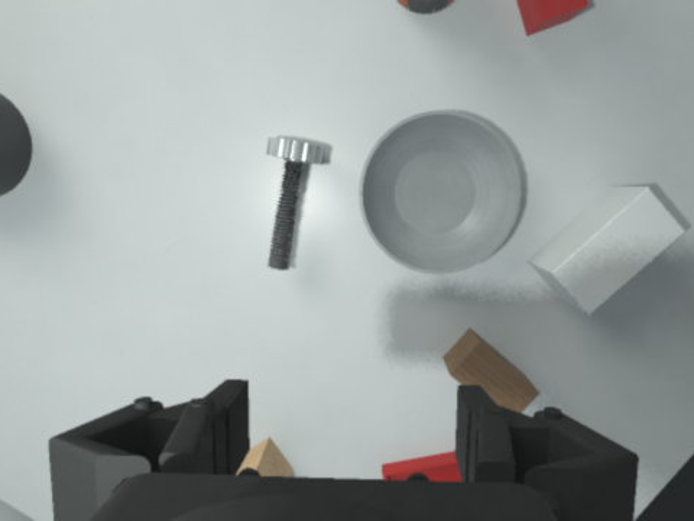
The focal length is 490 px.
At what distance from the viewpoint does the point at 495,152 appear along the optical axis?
40.9cm

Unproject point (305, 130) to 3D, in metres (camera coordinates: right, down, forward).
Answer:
(-0.036, -0.115, 0.439)

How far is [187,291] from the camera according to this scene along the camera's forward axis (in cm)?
46.7

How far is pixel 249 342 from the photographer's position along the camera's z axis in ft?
1.548

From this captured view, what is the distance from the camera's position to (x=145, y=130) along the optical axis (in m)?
0.446

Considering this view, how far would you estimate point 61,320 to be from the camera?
477mm

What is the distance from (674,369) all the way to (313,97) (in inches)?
16.69

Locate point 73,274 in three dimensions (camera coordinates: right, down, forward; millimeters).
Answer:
(-252, 13, 470)

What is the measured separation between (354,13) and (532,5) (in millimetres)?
146

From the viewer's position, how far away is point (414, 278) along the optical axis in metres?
0.455

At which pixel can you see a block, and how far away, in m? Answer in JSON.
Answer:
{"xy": [489, 372], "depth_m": 0.419}

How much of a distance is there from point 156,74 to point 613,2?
39.9 cm

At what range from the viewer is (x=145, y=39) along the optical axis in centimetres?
43.5

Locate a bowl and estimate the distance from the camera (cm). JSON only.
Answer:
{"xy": [440, 191], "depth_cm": 43.7}

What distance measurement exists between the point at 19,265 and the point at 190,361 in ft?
0.581

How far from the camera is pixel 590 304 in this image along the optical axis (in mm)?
385

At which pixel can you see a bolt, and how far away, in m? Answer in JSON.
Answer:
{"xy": [288, 196], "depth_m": 0.416}
